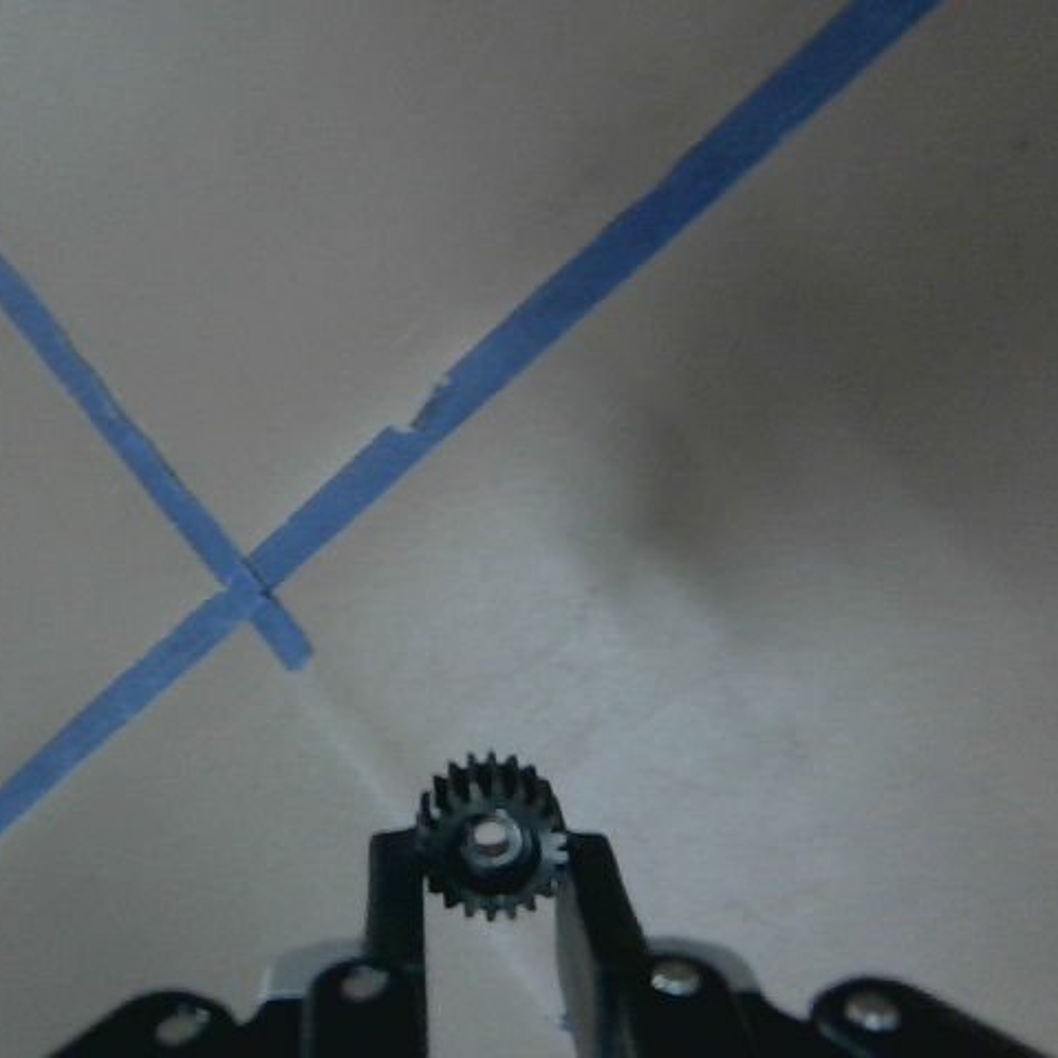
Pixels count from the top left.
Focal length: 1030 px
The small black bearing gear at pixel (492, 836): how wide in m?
Roughly 0.021 m.

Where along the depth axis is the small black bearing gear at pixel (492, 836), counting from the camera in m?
Roughly 0.153 m.

